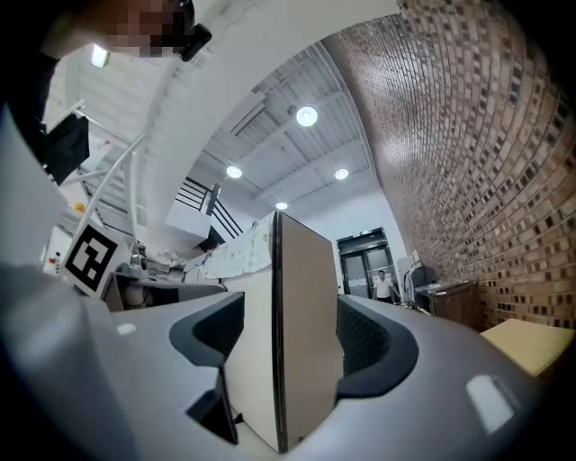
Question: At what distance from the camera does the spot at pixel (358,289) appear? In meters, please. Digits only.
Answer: 4.29

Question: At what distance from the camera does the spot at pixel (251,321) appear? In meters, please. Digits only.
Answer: 0.78

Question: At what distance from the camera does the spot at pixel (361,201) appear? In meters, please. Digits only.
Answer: 5.16

